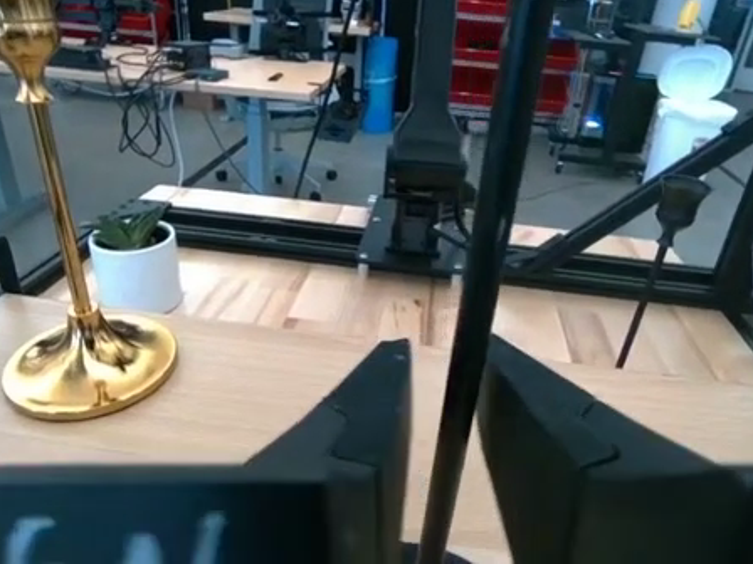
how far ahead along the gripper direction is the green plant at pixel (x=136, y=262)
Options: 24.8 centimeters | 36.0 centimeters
36.0 centimeters
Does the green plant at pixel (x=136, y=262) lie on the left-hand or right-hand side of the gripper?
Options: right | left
left
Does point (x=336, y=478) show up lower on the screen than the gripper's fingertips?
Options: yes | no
yes
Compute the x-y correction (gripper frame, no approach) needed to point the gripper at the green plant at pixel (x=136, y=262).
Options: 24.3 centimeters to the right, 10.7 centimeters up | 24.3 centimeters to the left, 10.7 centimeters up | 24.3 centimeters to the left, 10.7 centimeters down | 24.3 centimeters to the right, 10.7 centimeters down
24.3 centimeters to the left, 10.7 centimeters down
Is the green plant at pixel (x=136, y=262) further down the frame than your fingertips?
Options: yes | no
no
